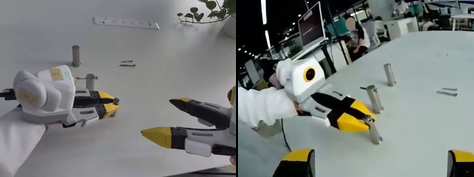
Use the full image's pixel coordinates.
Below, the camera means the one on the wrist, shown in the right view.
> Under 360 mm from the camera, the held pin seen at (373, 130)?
yep
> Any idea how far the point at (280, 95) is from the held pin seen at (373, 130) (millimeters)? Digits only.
208
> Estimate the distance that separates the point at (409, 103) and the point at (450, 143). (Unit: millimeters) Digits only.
135
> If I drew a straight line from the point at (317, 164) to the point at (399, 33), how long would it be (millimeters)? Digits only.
3409
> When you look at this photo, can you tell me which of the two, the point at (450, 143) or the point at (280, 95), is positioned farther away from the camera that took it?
point at (280, 95)
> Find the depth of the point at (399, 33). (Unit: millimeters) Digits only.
3018
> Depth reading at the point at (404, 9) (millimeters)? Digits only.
3631
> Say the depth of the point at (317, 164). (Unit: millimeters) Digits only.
220
